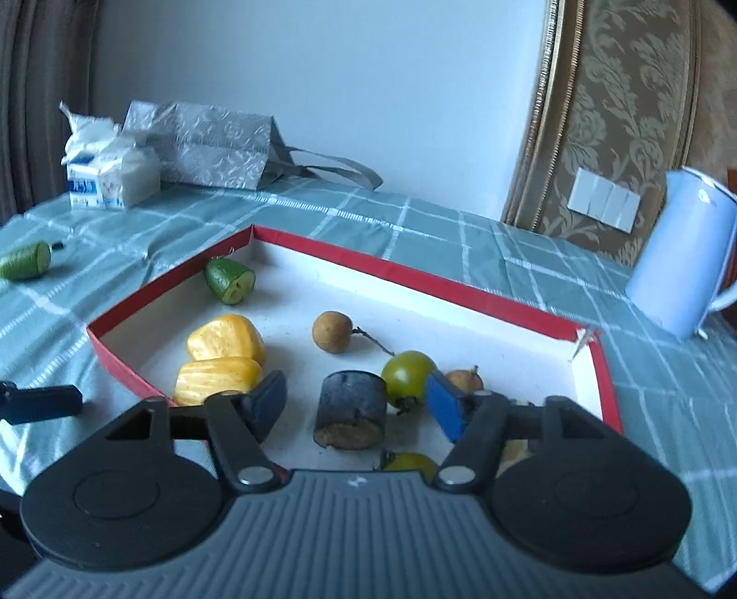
Operator: Which of point column 93, row 124 and point column 476, row 97 is the camera farther from?
[1] point column 476, row 97
[2] point column 93, row 124
Robot: 1
Operator: Which of point column 201, row 229 and point column 242, row 96 is the camera farther from?
[1] point column 201, row 229
[2] point column 242, row 96
Robot: 2
Operator: Which of point column 530, row 167 and point column 496, row 287 is the camera farther from?
[1] point column 496, row 287
[2] point column 530, row 167
Robot: 2
Operator: Depth estimate for point column 579, row 350, please.
[1] 243 millimetres
[2] 416 millimetres
[3] 713 millimetres
Robot: 1
Operator: Length of the straight line joining point column 476, row 97 and point column 496, row 287?
[1] 1397 millimetres
[2] 465 millimetres
[3] 806 millimetres
[4] 2423 millimetres
Robot: 2
Operator: Between point column 579, row 350 and point column 530, row 167, how far is it?
[1] 228 millimetres
[2] 457 millimetres
Robot: 2
